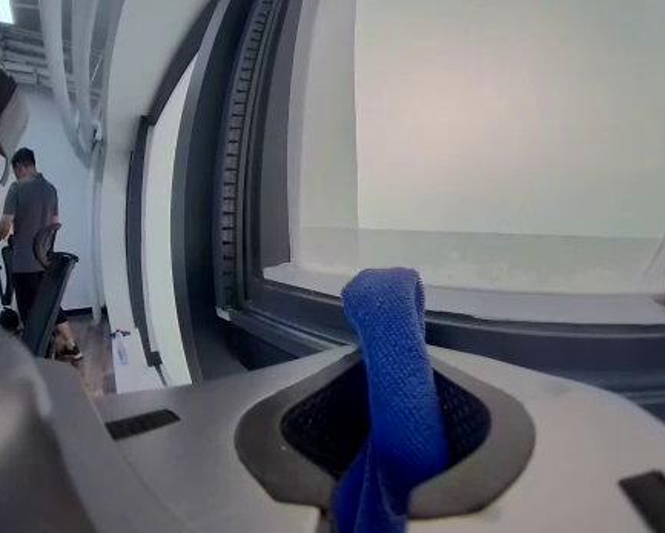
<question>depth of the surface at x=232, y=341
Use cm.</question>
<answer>Approximately 26.9 cm.</answer>
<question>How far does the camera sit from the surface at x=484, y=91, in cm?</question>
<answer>Somewhere near 11.8 cm.</answer>
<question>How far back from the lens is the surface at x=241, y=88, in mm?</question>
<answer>The surface at x=241, y=88 sits about 210 mm away.</answer>
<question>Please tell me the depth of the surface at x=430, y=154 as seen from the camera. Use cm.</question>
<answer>I'd say 15.8 cm.</answer>
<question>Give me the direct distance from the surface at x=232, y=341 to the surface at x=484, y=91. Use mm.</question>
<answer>Just about 349 mm.</answer>
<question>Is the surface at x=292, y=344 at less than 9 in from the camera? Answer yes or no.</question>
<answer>Yes.</answer>
